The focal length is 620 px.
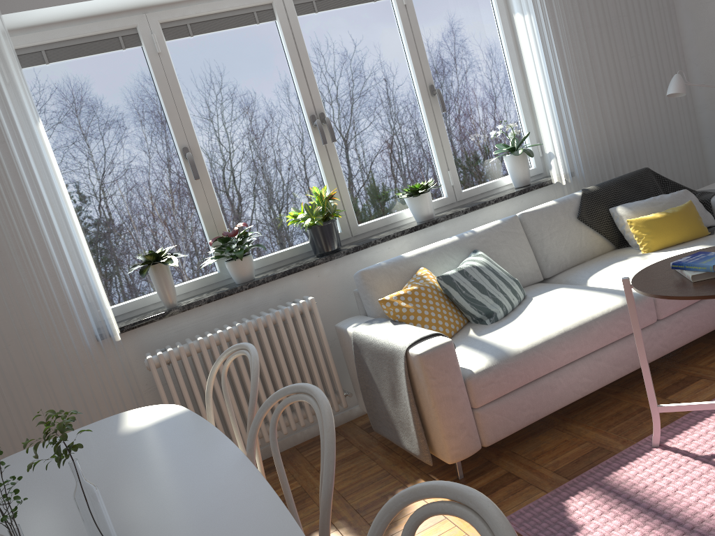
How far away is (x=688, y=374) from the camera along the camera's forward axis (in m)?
2.89

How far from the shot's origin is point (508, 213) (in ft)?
12.7

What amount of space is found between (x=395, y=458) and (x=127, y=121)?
2195 millimetres

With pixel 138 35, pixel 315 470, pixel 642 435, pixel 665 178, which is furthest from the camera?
pixel 665 178

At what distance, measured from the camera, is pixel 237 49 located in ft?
11.3

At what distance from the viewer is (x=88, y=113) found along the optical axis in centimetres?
317

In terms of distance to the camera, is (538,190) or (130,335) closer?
(130,335)

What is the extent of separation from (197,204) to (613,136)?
2702mm

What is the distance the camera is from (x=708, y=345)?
3.13 metres

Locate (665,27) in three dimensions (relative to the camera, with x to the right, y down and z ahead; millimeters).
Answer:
(2082, -1702, 4191)

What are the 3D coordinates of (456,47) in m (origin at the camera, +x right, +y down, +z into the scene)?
(0.63, -1.49, 3.97)

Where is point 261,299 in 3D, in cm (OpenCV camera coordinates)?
(-51, 11, 330)

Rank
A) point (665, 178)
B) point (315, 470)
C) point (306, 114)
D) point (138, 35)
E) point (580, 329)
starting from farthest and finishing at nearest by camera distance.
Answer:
point (665, 178)
point (306, 114)
point (138, 35)
point (315, 470)
point (580, 329)

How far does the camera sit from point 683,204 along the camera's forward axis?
3.57 m

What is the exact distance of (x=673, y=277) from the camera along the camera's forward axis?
215cm

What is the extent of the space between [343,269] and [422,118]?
3.79 ft

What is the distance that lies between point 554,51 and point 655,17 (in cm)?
91

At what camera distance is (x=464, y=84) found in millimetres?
4009

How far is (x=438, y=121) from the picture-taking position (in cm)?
390

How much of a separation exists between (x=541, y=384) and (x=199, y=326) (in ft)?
5.59

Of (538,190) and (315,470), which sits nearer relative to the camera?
(315,470)

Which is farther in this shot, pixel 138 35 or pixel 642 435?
pixel 138 35

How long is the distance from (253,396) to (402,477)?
1.23 metres
